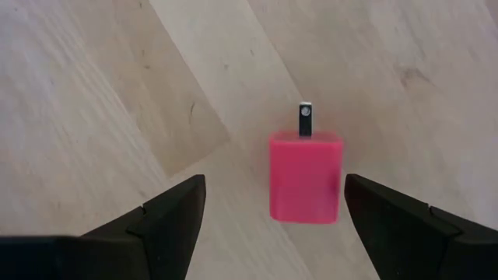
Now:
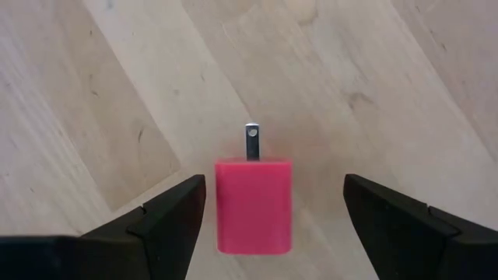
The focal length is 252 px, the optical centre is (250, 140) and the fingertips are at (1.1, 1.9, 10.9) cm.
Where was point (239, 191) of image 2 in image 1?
[288, 168]
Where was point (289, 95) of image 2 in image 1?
[341, 70]
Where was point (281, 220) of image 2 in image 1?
[329, 195]
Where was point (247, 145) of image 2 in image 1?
[299, 123]
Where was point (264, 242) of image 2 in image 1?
[311, 213]
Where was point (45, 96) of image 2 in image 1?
[104, 71]
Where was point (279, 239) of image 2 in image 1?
[325, 211]
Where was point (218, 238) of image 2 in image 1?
[270, 206]
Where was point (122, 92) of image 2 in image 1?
[174, 66]
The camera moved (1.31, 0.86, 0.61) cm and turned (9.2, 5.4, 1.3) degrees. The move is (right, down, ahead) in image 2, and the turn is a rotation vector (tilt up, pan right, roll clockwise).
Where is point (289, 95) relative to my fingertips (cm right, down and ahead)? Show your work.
In image 1: (341, 70)
Lens distortion: small
With the camera's turn undone = (341, 70) rotated by (-9.2, -5.4, -1.3) degrees = (312, 112)
Disparity in x = 312 - 289 = 23 px
Pixels from centre = 312 - 250 = 62 px
Depth = (focal length * move right - pixels from centre * move ahead) / disparity = (252 * 1.31 - 62 * 0.61) / 23 = (330.12 - 37.82) / 23 = 292.3 / 23 = 12.7 cm
Right of the camera = (x - centre x) * depth / focal length = (289 - 250) * 12.7 / 252 = 2.0 cm
Down from the camera = (y - centre y) * depth / focal length = (95 - 140) * 12.7 / 252 = -2.3 cm
Offset = (right, down, depth) - fingertips = (2.0, -2.3, 12.7) - (1.1, 1.9, 10.9) = (0.9, -4.2, 1.8) cm
Would the fingertips close on that exact spot? no
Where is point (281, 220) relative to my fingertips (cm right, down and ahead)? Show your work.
In image 1: (329, 195)
Lens distortion: small
With the camera's turn undone = (329, 195) rotated by (-9.2, -5.4, -1.3) degrees = (308, 236)
Disparity in x = 308 - 281 = 27 px
Pixels from centre = 308 - 250 = 58 px
Depth = (focal length * move right - pixels from centre * move ahead) / disparity = (252 * 1.31 - 58 * 0.61) / 27 = (330.12 - 35.38) / 27 = 294.74 / 27 = 10.9 cm
Right of the camera = (x - centre x) * depth / focal length = (281 - 250) * 10.9 / 252 = 1.3 cm
Down from the camera = (y - centre y) * depth / focal length = (220 - 140) * 10.9 / 252 = 3.5 cm
Offset = (right, down, depth) - fingertips = (1.3, 3.5, 10.9) - (1.1, 1.9, 10.9) = (0.2, 1.6, 0.0) cm
Would the fingertips close on that exact spot? maybe
